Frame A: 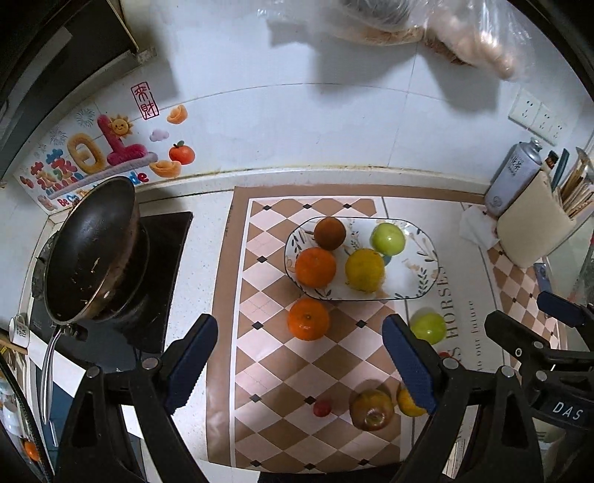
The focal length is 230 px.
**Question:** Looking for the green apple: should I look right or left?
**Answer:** right

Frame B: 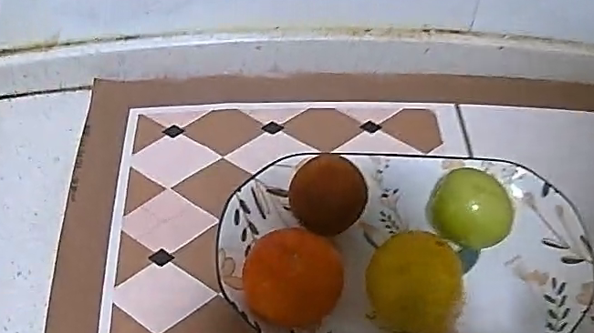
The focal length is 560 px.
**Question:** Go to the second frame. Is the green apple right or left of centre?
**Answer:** right

